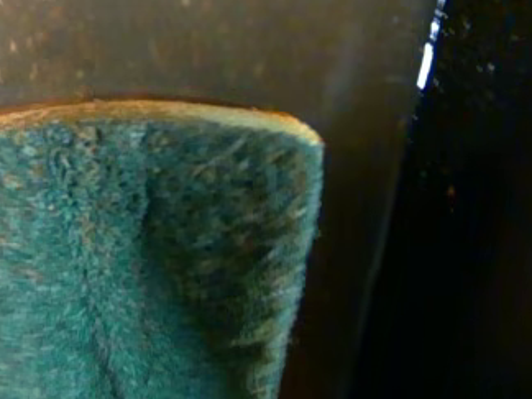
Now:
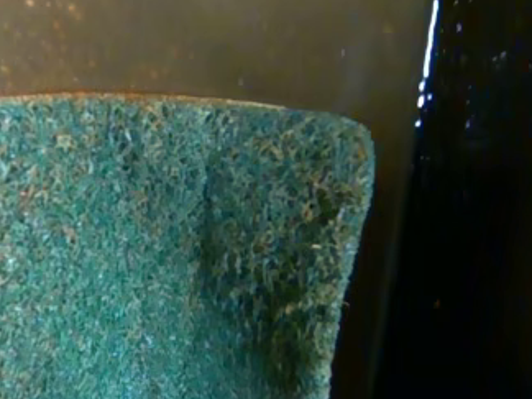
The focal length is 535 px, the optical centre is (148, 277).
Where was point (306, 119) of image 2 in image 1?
moved
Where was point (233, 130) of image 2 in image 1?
moved
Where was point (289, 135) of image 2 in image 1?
moved
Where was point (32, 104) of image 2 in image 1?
moved
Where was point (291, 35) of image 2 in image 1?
out of view
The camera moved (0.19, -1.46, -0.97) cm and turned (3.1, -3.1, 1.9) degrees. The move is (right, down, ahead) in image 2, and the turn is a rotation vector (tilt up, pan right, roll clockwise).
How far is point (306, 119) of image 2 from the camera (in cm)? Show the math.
Match in image 1: it moved, so can't triangulate
Estimated depth ≈ 6.1 cm
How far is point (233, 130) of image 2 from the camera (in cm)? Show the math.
Match in image 1: it moved, so can't triangulate
Estimated depth ≈ 6.2 cm
